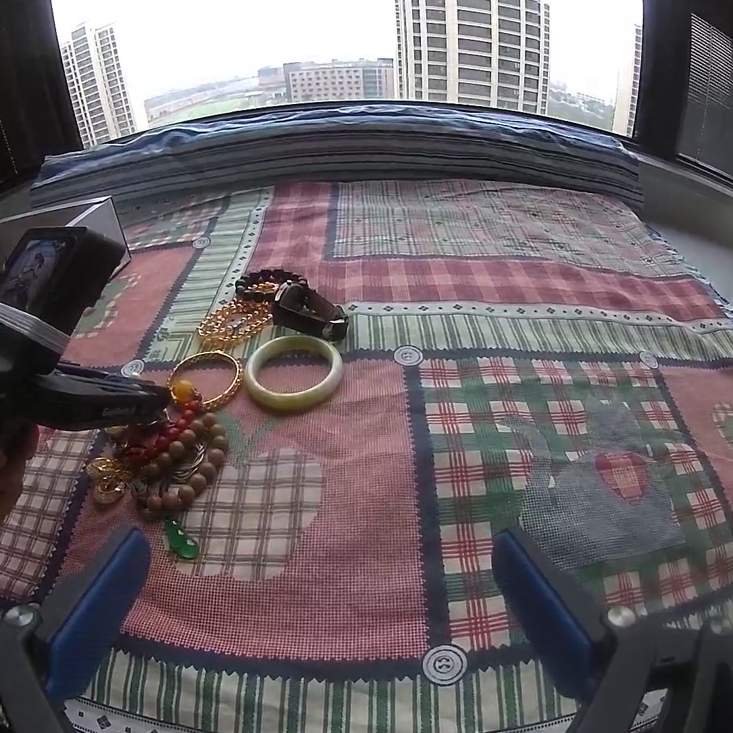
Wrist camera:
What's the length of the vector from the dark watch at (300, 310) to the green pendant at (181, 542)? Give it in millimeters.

226 mm

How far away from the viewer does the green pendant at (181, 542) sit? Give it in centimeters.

24.1 cm

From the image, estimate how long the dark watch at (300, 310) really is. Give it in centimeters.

6.9 cm

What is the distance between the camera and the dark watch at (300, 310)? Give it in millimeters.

370 mm

